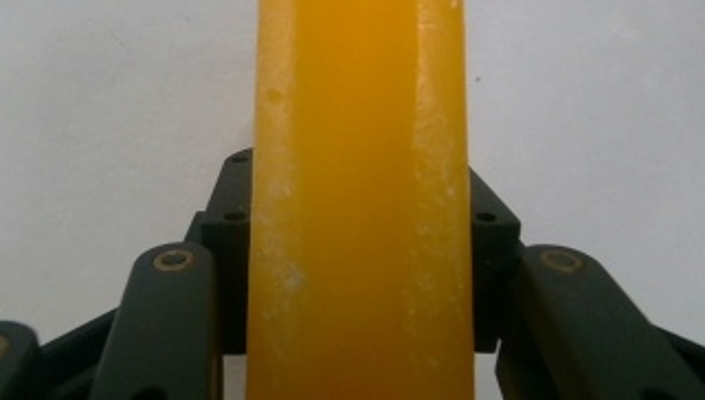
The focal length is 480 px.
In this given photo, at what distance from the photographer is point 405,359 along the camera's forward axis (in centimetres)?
7.1

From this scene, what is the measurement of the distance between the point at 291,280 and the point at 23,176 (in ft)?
0.31

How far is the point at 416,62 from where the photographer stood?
7.9cm

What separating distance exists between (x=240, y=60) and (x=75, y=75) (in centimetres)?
4.6

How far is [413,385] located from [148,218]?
0.09 meters

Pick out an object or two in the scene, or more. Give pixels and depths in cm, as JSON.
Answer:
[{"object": "sponge", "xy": [361, 187], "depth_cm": 7.4}]

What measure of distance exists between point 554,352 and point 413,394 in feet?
0.07

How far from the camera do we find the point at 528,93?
153mm

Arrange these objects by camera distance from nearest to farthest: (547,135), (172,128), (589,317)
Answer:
(589,317), (172,128), (547,135)

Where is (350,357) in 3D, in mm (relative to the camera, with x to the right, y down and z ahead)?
(0, 23, 70)

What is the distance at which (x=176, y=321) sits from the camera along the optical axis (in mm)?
62

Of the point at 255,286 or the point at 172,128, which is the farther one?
the point at 172,128

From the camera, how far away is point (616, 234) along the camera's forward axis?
0.15 m

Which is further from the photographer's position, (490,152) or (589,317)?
(490,152)

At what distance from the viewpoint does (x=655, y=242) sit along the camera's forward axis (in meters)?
0.15

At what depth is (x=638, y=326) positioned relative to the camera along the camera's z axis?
0.07 metres

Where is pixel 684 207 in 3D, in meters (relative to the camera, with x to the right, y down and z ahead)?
(0.104, 0.002, 0.159)

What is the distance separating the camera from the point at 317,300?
0.234ft
